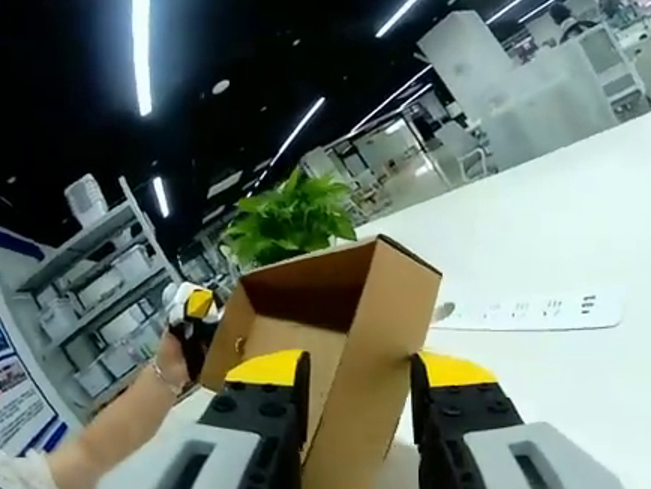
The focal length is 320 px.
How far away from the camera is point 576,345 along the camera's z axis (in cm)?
21.3

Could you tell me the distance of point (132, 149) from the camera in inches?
116.63

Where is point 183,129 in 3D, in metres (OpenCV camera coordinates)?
(-1.703, -1.309, 3.297)

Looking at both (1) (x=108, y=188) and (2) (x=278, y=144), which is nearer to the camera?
(1) (x=108, y=188)

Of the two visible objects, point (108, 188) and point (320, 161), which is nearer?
point (108, 188)

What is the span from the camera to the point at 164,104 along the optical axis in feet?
8.55

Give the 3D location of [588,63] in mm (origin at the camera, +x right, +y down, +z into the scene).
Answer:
(720, -478, 529)

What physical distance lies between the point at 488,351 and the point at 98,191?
2.89 m

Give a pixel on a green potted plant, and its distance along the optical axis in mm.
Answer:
(290, 221), 749 mm

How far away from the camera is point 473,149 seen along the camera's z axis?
2718 millimetres

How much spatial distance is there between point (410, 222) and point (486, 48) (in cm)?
494.2

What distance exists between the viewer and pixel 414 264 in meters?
0.13

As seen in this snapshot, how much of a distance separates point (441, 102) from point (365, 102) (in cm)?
125.4

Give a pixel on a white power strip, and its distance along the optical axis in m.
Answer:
(525, 311), 0.308 m

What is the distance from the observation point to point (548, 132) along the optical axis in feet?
2.41

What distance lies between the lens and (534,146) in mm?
788

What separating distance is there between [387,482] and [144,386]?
0.34 m

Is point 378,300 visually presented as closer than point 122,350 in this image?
Yes

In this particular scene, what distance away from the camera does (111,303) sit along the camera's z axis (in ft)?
6.76
